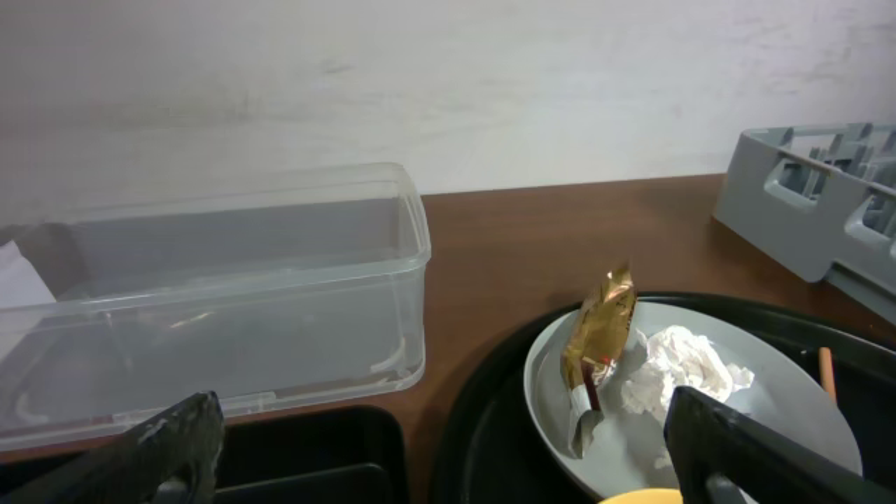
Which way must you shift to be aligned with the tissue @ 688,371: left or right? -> right
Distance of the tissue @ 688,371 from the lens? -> 29.9 centimetres
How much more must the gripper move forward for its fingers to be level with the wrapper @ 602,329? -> 19.5 centimetres
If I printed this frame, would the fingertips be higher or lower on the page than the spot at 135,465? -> higher
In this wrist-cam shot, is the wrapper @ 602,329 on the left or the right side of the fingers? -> right
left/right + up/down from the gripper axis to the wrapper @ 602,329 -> right 11.0 centimetres / down 11.8 centimetres
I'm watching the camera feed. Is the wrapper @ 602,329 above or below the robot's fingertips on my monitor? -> above
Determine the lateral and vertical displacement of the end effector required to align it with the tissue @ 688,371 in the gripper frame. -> right 15.9 centimetres / down 13.0 centimetres
